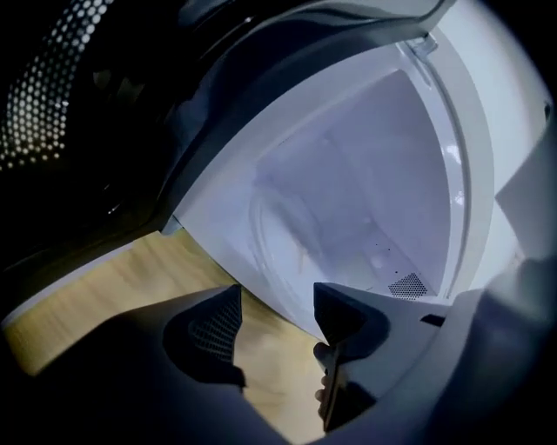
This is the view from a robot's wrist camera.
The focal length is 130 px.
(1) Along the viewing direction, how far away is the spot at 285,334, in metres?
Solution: 0.154 metres
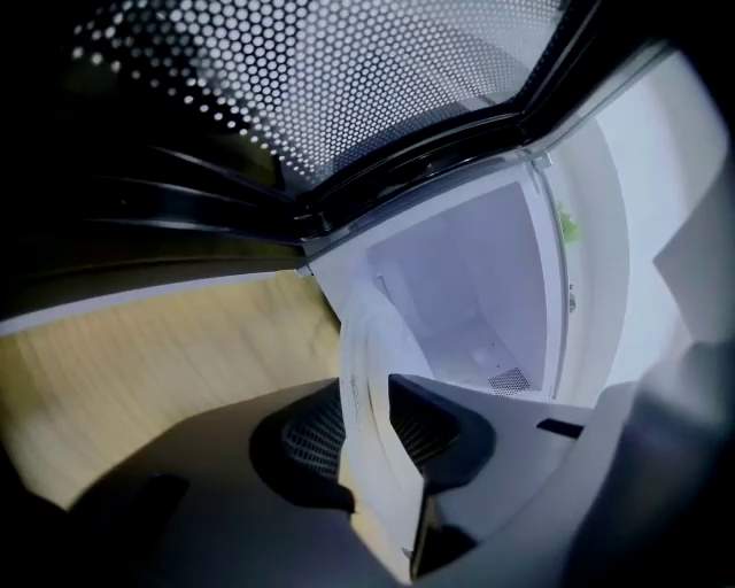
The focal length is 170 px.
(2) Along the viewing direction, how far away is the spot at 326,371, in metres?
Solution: 0.160 metres
